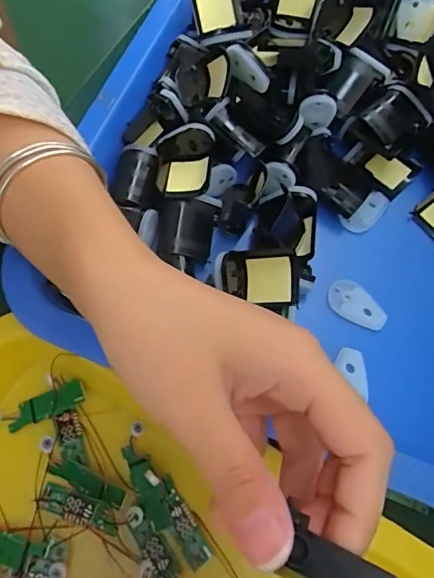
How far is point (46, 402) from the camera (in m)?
0.254
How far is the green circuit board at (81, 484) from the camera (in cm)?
24.1
